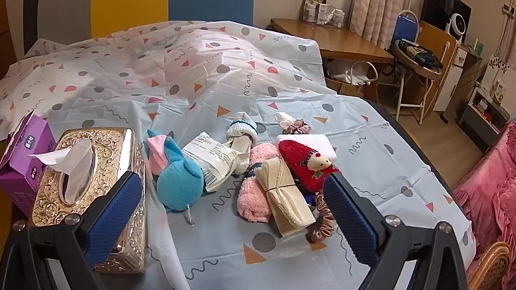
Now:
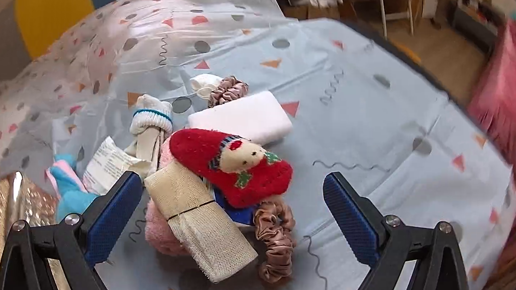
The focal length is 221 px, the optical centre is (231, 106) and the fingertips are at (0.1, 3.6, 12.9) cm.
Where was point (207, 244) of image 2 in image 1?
[297, 205]
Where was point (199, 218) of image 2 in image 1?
[291, 191]
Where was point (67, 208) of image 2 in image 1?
[188, 170]
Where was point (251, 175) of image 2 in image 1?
[322, 173]
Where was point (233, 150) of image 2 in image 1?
[317, 157]
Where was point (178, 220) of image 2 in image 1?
[277, 190]
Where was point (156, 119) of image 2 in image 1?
[252, 131]
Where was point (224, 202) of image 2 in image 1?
[301, 187]
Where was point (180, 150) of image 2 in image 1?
[287, 150]
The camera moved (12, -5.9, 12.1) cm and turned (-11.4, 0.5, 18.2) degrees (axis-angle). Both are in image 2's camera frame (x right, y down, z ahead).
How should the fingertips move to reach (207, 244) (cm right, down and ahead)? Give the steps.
In image 1: (297, 205)
Lens distortion: too large to triangulate
Depth: about 13.5 cm
Right of the camera: about -1.7 cm
Down from the camera: about 9.9 cm
Offset = (right, down, depth) - fingertips = (-1.7, 9.9, 13.5) - (0.1, 3.6, 12.9) = (-1.8, 6.3, 0.6) cm
Is that point where the fingertips would close? no
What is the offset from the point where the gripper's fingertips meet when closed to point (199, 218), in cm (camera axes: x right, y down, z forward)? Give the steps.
In image 1: (291, 191)
Lens distortion: too large to triangulate
Depth: about 15.4 cm
Right of the camera: about -2.5 cm
Down from the camera: about 8.6 cm
Offset = (right, down, depth) - fingertips = (-2.5, 8.6, 15.4) - (0.1, 3.6, 12.9) = (-2.6, 5.0, 2.5) cm
Is that point where the fingertips would close? no
